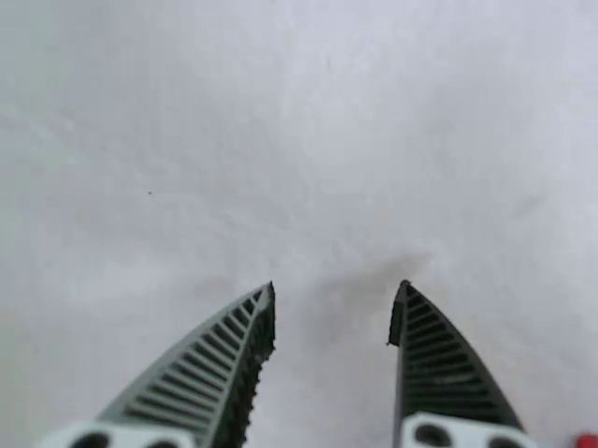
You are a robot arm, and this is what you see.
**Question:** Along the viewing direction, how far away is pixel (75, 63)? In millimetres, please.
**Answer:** 123

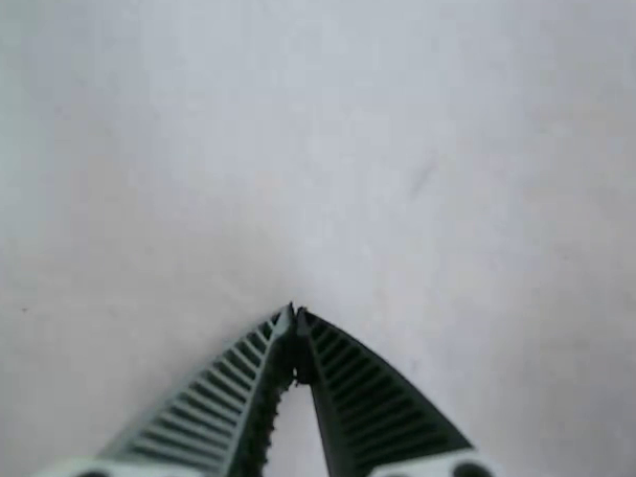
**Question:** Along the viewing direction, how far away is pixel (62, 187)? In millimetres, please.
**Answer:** 135

